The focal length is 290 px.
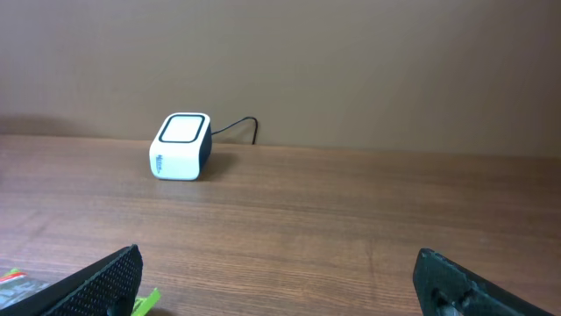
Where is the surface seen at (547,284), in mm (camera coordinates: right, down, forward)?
(286, 136, 300)

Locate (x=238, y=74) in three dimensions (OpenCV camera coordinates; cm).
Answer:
(-8.0, -17.0, 58.4)

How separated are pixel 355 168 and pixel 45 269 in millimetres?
480

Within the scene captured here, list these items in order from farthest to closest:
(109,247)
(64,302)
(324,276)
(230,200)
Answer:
1. (230,200)
2. (109,247)
3. (324,276)
4. (64,302)

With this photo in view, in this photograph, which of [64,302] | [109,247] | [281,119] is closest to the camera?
[64,302]

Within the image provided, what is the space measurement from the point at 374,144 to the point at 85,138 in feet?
2.232

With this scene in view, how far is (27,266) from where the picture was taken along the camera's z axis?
0.328 meters

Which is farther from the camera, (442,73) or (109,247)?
(442,73)

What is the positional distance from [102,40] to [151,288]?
0.531 m

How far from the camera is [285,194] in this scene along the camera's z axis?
46.0 centimetres

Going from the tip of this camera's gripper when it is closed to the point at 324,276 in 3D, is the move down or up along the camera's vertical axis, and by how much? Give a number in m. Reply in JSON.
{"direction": "down", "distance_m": 0.096}

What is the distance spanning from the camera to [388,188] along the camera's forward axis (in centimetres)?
47.5

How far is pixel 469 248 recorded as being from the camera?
13.66 inches

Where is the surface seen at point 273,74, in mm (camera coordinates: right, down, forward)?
(-10, -167, 575)

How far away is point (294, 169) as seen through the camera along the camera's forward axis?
1.752ft

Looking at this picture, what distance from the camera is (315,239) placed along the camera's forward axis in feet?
1.202

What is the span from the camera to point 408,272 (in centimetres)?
31.6

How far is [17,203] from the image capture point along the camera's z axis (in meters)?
0.444

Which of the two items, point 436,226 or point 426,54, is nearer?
point 436,226

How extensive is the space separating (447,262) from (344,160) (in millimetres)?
496

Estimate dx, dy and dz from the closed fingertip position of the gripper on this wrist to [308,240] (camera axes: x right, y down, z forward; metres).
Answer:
(0.040, 0.072, 0.268)

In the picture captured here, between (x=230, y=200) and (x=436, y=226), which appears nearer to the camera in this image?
(x=436, y=226)

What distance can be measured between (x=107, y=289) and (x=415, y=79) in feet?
1.945

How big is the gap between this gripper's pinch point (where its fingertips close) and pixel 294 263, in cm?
25.2

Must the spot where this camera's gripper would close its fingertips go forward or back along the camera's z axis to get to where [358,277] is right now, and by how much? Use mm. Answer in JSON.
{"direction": "forward", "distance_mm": 215}

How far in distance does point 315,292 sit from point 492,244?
0.241m

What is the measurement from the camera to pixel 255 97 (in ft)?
1.974
